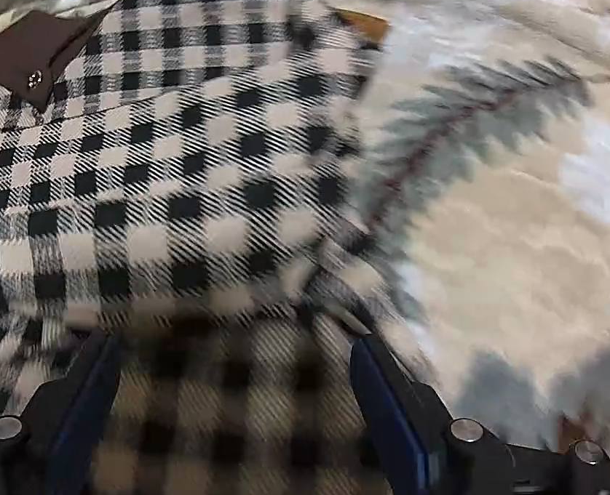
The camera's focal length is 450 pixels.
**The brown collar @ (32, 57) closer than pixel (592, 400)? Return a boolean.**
false

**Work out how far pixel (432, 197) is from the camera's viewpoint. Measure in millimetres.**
approx. 185 millimetres

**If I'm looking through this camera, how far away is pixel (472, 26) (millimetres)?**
approx. 249 millimetres

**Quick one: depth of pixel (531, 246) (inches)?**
approx. 6.6 inches

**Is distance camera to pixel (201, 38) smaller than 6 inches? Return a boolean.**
false

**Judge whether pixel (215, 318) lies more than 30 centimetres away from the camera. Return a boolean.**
false

